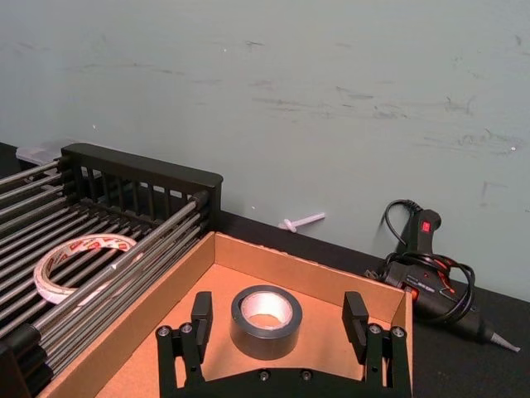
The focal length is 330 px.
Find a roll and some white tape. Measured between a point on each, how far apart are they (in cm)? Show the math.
Roll: pixel (266, 311), depth ≈ 29.9 cm
White tape: pixel (54, 293), depth ≈ 27.5 cm
Offset across the image ≈ 18.2 cm
Depth offset = 29.9 - 27.5 = 2.4 cm
Distance = √(offset across the image² + depth offset²) = √(18.2² + 2.4²) = 18.4 cm
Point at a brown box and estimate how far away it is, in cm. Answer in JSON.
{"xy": [118, 366], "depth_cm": 24.2}
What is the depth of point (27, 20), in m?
0.487
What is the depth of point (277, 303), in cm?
29.3
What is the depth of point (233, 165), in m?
0.443
